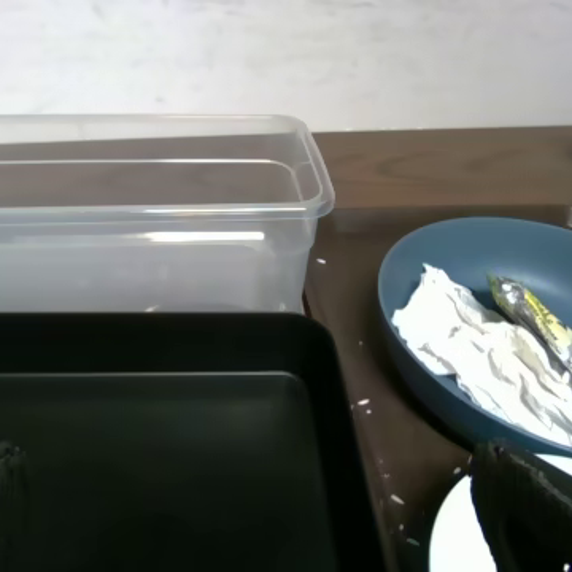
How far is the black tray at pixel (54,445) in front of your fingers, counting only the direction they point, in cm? 13.2 cm
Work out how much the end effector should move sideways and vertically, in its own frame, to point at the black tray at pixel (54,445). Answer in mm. 101 mm left / 120 mm down
